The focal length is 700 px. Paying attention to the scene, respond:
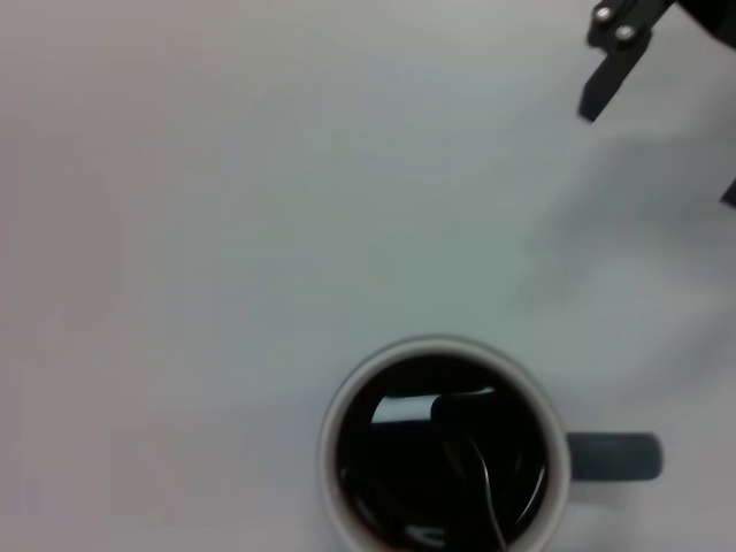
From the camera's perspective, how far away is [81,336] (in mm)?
335

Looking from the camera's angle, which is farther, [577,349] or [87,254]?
[87,254]

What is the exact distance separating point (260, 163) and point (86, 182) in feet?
0.287

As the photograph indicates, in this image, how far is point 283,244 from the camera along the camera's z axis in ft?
1.090

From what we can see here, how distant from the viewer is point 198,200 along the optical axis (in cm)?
34.1

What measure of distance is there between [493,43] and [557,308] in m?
0.131

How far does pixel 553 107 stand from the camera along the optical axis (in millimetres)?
329

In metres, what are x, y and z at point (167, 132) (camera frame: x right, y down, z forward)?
(-0.096, -0.073, 0.349)

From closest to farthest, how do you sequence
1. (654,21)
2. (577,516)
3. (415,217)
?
(654,21) → (577,516) → (415,217)

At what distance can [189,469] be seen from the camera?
318mm

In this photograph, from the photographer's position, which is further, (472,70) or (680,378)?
(472,70)

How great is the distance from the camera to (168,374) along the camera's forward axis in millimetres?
327

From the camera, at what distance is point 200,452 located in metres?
0.319

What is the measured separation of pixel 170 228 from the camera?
340 mm

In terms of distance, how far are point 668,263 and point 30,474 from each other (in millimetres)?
303

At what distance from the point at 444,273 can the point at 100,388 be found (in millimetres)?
169

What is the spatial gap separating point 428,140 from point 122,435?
19.8 cm

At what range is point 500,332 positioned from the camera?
31.3cm

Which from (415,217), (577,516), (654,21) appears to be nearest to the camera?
(654,21)

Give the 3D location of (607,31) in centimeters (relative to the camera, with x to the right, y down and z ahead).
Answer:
(8.0, -8.0, 22.9)

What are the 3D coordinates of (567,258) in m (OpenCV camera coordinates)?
(0.093, -0.009, 0.316)

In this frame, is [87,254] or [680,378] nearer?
[680,378]

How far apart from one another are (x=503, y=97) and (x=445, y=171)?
4.5 centimetres
